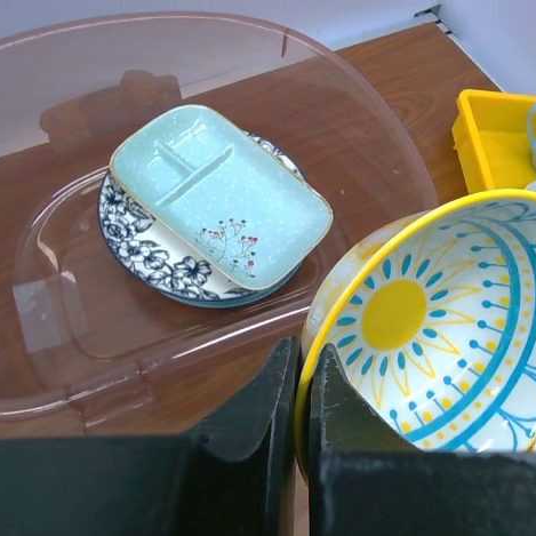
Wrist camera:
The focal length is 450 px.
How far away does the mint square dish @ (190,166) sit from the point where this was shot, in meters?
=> 0.469 meters
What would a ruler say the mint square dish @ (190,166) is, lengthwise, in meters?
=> 0.219 meters
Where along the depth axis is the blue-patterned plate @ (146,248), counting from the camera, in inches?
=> 17.1 inches
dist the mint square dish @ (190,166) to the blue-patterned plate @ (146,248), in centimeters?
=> 10.1 centimeters
